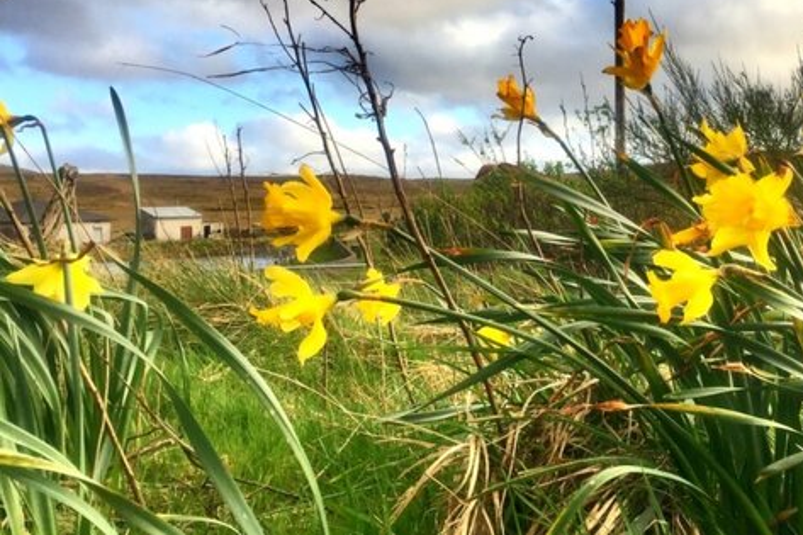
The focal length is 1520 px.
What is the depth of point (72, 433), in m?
1.342
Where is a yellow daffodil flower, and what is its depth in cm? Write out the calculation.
Pixel: (747, 213)
Edge pixels: (710, 231), (791, 180)
Span in pixels = √((791 - 710)² + (231 - 180)²) = 96 px
Actual span ≈ 8.0 cm
Distance from the camera = focal length · actual span / span in pixels = 1520 · 8.0 / 96 = 126.7 cm
